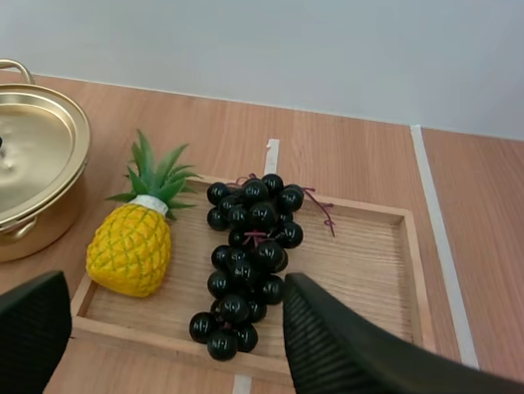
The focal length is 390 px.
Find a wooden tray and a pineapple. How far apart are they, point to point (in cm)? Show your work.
Wooden tray: pixel (369, 265), depth ≈ 32.7 cm
Pineapple: pixel (130, 249), depth ≈ 26.7 cm
Offset across the image ≈ 19.0 cm
Depth offset = 32.7 - 26.7 = 6.0 cm
Total distance = √(offset across the image² + depth offset²) = √(19.0² + 6.0²) = 19.9 cm
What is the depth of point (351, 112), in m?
0.460
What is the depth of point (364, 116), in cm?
46.2
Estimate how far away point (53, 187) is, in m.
0.290
